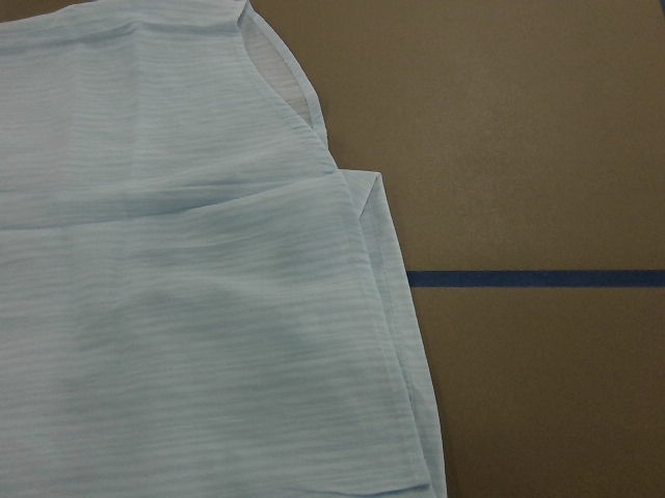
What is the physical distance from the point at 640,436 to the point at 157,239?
28.2 cm

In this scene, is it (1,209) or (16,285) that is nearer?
(16,285)

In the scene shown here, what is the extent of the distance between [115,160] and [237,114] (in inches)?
3.38

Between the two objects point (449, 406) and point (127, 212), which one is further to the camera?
point (127, 212)

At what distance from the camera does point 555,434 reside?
0.240m

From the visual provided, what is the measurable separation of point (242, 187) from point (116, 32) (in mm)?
183

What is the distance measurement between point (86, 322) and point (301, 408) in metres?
0.134

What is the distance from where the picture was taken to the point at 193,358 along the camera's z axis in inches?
10.17

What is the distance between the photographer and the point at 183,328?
0.871ft

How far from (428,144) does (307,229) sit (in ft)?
0.335

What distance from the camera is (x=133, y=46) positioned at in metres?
0.363

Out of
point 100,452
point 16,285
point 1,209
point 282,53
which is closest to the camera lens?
point 100,452

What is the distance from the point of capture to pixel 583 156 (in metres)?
0.301

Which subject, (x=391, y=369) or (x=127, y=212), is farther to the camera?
(x=127, y=212)

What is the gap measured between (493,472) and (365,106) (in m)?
0.233

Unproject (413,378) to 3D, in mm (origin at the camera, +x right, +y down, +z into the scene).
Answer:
(42, 69, 252)

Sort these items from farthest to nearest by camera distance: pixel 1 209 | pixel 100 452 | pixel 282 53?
pixel 282 53
pixel 1 209
pixel 100 452

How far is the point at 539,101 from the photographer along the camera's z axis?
0.319 meters

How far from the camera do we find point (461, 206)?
291 mm

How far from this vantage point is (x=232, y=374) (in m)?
0.253

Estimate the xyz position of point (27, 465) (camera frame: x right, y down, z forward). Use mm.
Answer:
(-158, 113, 247)

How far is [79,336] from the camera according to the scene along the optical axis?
10.65 inches

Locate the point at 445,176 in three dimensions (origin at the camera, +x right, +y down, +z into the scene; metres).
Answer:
(0.070, -0.044, 0.301)
